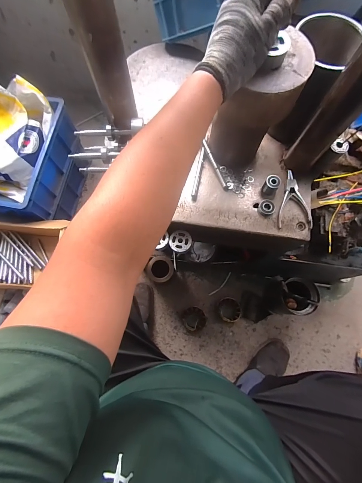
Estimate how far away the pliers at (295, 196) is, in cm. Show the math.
Edge pixels: (287, 170), (310, 228)
Real size parallel to the image plane: about 13.9 cm
Size in pixels = sqrt((310 - 287)^2 + (228 - 170)^2) = 62 px
Focal length: about 240 px
Depth = focal length * real size / size in pixels = 240 * 13.9 / 62 = 53.8 cm
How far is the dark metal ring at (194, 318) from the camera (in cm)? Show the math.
Edge pixels: (193, 306), (193, 332)
Real size parallel to the image plane: about 9.7 cm
Size in pixels = 332 - 306 = 26 px
Depth = focal length * real size / size in pixels = 240 * 9.7 / 26 = 89.5 cm
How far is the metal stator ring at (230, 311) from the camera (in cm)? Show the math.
Edge pixels: (229, 297), (229, 323)
Real size parallel to the image plane: about 9.3 cm
Size in pixels = 323 - 297 = 26 px
Depth = focal length * real size / size in pixels = 240 * 9.3 / 26 = 85.8 cm
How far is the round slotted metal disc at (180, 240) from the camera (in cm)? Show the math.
Edge pixels: (168, 242), (192, 242)
Real size parallel to the image plane: about 5.5 cm
Size in pixels = 192 - 168 = 24 px
Depth = focal length * real size / size in pixels = 240 * 5.5 / 24 = 55.0 cm
